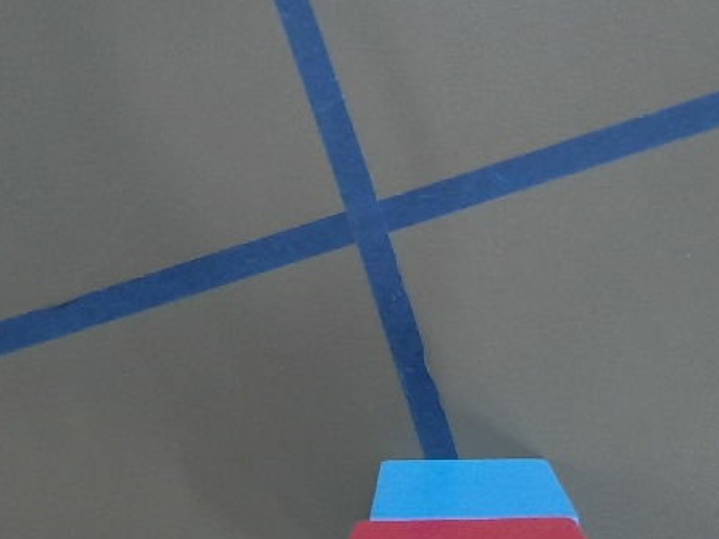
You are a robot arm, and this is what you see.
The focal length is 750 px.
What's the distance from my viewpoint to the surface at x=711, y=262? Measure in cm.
21.4 centimeters

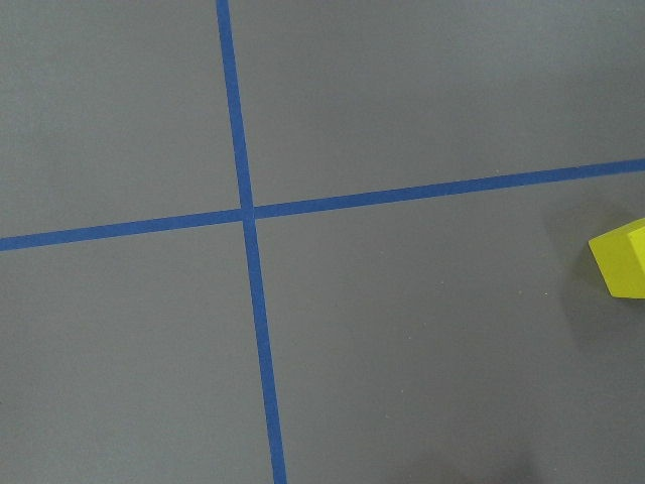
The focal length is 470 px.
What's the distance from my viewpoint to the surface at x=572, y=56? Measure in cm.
38.5 centimeters

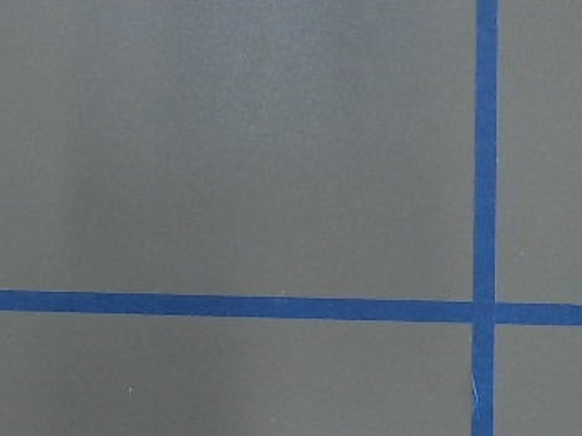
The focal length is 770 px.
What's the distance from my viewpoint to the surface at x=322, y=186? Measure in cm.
38.2 centimeters

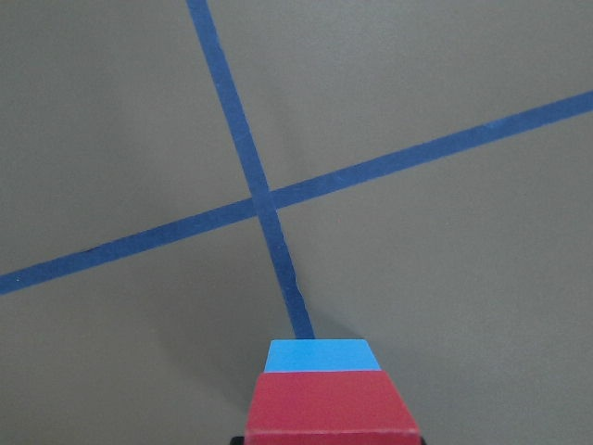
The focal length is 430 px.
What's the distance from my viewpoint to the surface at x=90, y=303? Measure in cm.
22.7 centimeters

